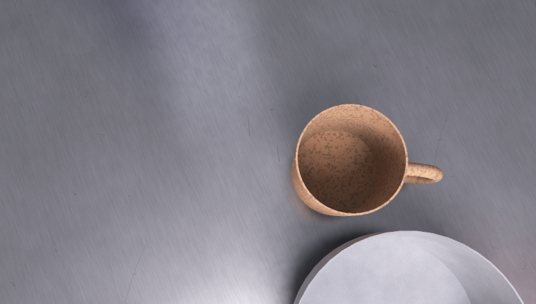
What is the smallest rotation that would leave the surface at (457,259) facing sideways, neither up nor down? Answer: 8°
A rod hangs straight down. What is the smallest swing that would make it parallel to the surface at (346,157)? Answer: 90°
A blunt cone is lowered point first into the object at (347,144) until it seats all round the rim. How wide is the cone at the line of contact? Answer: 7.6 centimeters
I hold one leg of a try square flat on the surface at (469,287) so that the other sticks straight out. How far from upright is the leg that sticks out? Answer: 77°
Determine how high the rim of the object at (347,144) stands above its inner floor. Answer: 8.0 centimeters
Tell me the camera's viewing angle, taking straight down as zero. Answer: 9°
